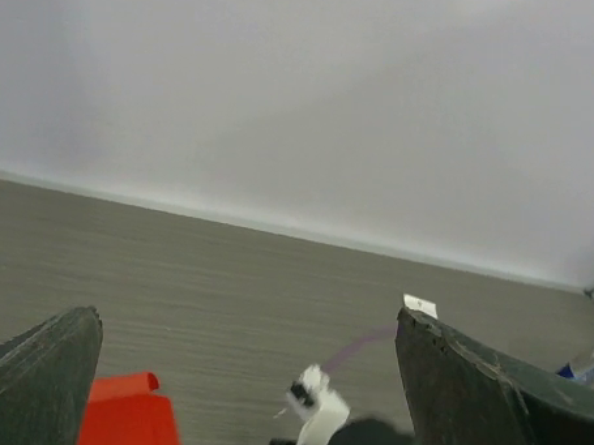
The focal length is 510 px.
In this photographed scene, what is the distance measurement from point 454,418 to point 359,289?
72.3 centimetres

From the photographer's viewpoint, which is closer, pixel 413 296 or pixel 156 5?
pixel 156 5

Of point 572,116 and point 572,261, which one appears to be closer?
point 572,116

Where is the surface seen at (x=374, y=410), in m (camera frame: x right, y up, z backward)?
(0.100, -0.244, -0.659)

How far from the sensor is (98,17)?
2.091ft

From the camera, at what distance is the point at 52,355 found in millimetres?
107

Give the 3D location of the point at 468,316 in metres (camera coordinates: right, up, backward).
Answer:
(0.283, -0.157, -0.865)

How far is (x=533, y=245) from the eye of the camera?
992mm

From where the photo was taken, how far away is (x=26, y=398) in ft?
0.308

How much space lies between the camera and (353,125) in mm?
778

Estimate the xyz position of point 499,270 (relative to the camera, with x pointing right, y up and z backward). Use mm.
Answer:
(391, -95, -1020)

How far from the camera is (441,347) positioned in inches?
4.45

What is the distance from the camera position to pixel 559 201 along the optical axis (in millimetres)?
922

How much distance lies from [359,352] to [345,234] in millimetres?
259

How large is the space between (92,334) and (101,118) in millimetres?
659

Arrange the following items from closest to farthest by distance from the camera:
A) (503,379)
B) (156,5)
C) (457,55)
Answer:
(503,379) → (156,5) → (457,55)

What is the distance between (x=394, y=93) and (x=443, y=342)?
679 mm

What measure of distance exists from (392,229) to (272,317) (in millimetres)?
319

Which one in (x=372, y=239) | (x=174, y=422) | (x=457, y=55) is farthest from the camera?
(x=372, y=239)

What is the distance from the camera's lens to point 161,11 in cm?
64.0

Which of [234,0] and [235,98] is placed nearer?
[234,0]

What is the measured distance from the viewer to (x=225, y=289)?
0.723 meters

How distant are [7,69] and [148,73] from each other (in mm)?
187
